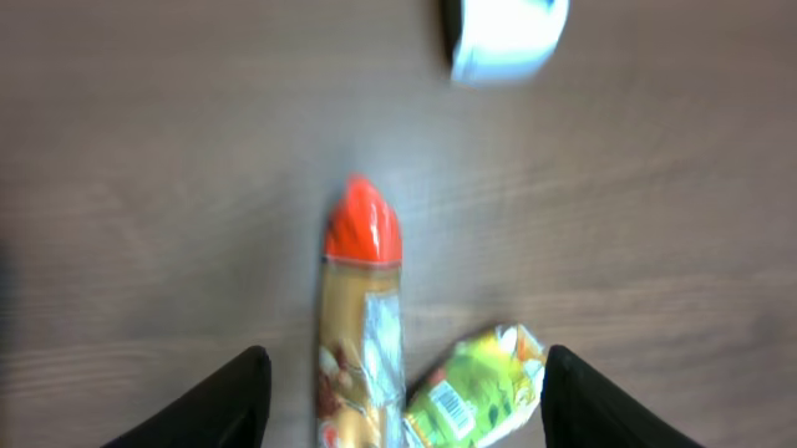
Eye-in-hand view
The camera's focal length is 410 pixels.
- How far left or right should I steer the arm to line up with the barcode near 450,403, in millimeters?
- Right 40 mm
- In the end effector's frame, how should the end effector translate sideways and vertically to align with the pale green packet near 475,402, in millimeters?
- Right 61 mm; down 198 mm
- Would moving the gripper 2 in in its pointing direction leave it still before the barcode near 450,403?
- Yes
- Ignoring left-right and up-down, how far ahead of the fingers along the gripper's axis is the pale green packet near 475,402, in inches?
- 6.2 in
